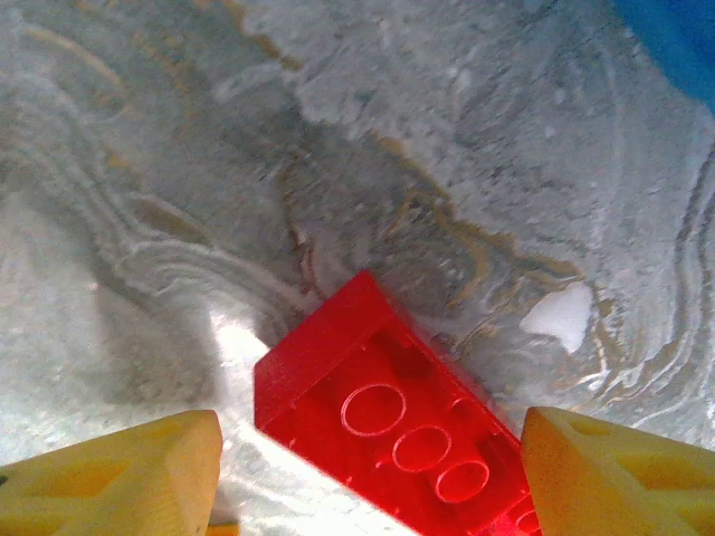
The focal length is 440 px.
i need the depth for the red brick at x=369, y=380
A: 8.0cm B: 3.8cm C: 35.4cm D: 16.9cm

A

Should the gripper go up or down in the onboard camera view so it's aimed squarely at the red brick at x=369, y=380?
A: down B: up

B

